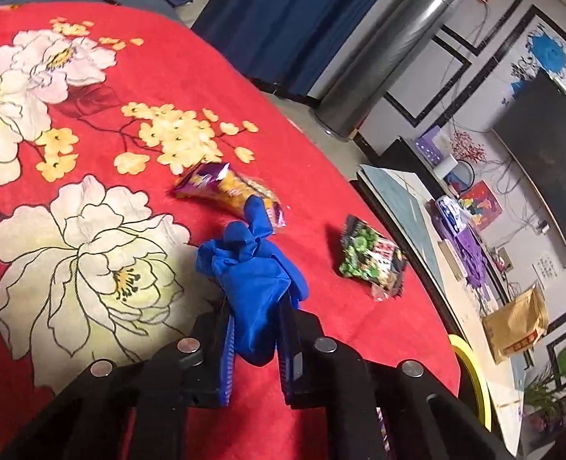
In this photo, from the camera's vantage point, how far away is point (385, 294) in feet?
0.751

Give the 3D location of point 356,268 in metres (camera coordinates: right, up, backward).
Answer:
(0.060, -0.031, -0.222)

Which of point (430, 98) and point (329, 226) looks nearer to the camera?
point (329, 226)

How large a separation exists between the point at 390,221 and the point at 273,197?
0.678m

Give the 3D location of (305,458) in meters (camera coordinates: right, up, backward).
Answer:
(0.014, -0.112, -0.105)

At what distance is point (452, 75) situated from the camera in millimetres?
1764

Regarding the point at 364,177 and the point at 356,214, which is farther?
the point at 364,177

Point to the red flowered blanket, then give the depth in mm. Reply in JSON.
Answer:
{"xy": [24, 300], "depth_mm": 73}

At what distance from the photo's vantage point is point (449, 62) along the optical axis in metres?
1.741

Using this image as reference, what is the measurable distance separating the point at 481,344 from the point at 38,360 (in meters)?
1.040

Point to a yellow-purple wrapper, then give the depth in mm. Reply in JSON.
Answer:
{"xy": [231, 190], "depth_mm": 164}

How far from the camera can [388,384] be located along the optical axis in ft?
0.222

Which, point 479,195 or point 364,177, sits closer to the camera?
point 364,177

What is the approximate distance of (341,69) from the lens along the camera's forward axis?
213.9 centimetres

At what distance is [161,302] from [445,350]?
27.7 cm

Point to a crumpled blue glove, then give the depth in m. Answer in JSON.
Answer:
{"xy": [249, 264], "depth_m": 0.109}

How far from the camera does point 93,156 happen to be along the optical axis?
0.137 m

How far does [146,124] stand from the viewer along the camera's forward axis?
0.178m

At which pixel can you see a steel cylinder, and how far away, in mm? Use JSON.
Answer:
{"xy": [387, 53], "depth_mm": 1779}

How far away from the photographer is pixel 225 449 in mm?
90

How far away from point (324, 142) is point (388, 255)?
6.455ft

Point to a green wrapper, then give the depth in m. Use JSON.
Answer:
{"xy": [371, 255], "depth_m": 0.236}

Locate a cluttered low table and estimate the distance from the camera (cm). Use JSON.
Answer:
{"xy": [460, 245], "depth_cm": 98.0}
